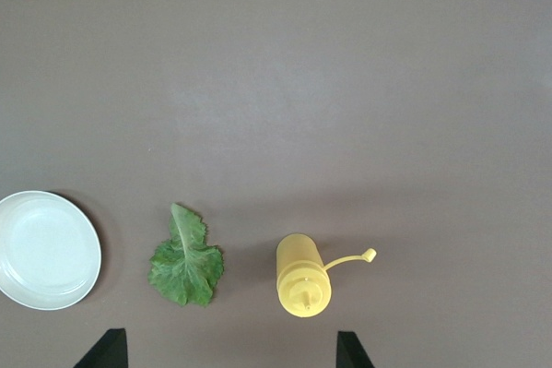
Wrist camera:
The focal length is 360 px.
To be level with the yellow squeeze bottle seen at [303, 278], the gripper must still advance 24 centimetres.
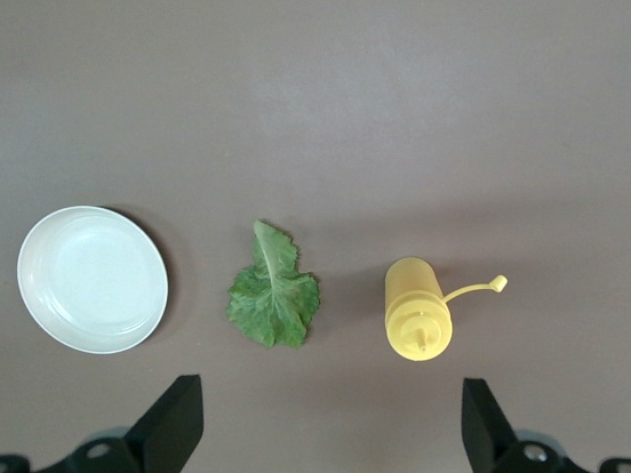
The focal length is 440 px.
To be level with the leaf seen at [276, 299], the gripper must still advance 40 centimetres.
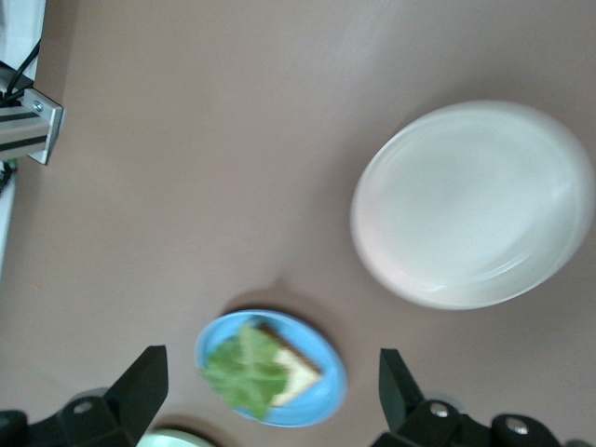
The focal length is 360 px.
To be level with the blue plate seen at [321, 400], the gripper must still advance 29 centimetres.
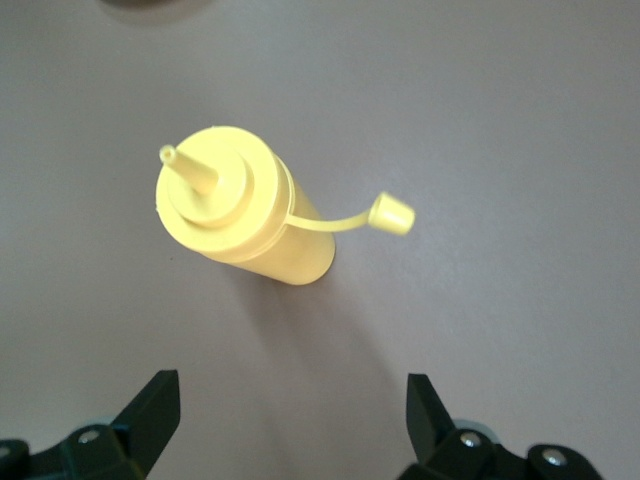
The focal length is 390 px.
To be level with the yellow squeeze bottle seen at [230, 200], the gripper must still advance 1 centimetre.
